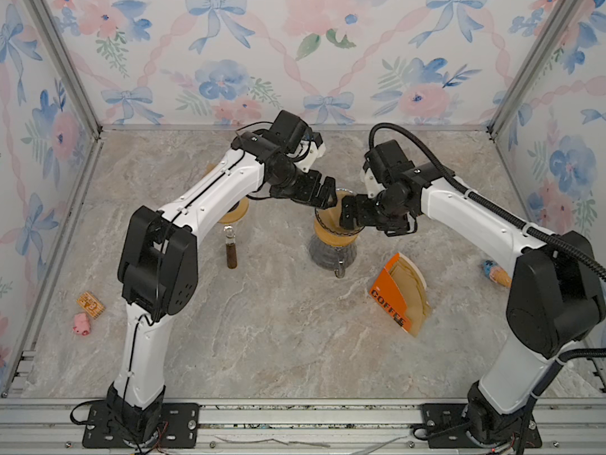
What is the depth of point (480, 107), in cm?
124.7
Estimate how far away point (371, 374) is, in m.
0.82
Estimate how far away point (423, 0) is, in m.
0.99
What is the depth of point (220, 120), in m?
1.27
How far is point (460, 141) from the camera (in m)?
1.23
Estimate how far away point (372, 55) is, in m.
1.11
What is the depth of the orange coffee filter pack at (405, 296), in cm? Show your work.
Edges: (387, 315), (423, 278)
Real size ≈ 10.8 cm
Size in the image = √((423 - 387)² + (315 - 278)²) = 52 px
Focal length ≈ 420 px
Distance from the camera = focal length · real size / size in the image = 420 · 10.8 / 52 = 87.2 cm
